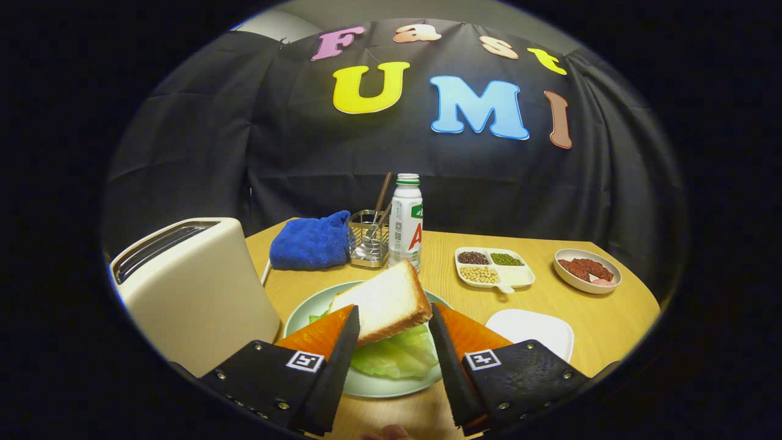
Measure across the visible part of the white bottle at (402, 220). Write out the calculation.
Real span ≈ 5.7 cm
Edges: (389, 220), (422, 222)
Apparent span = √((422 − 389)² + (222 − 220)²) = 33 px
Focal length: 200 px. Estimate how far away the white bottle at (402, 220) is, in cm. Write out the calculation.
Depth = focal length × real span / apparent span = 200 × 5.7 / 33 = 34.5 cm
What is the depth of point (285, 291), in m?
0.301
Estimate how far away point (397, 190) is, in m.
0.328
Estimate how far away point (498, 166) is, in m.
0.607
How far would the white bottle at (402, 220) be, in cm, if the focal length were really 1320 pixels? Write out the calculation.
Depth = focal length × real span / apparent span = 1320 × 5.7 / 33 = 228.0 cm
